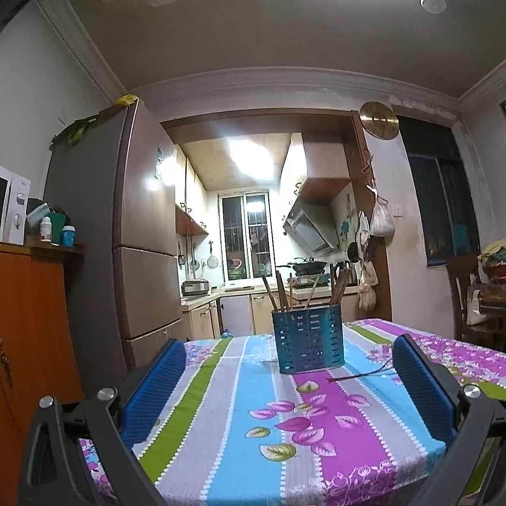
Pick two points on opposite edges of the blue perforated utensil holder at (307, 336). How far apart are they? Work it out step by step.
True size ≈ 14.4 cm
Edge pixels: (276, 343), (342, 336)
Size in pixels = √((342 - 276)² + (343 - 336)²) = 66 px
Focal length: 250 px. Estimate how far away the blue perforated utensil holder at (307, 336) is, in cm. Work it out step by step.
Distance = focal length × true size / size in pixels = 250 × 14.4 / 66 = 54.5 cm
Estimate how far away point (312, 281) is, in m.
2.379
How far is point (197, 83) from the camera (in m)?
1.447
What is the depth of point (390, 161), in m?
1.647
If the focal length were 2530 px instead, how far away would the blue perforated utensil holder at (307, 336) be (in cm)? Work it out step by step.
Distance = focal length × true size / size in pixels = 2530 × 14.4 / 66 = 552.0 cm
